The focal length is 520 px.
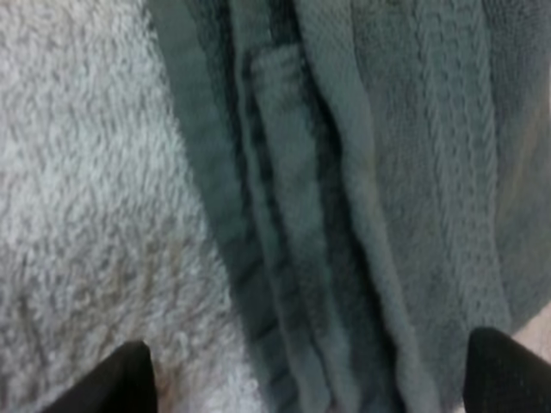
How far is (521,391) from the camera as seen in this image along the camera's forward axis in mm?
78

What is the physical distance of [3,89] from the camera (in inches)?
4.21

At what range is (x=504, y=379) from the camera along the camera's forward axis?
0.08 meters

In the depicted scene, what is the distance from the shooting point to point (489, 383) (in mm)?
86
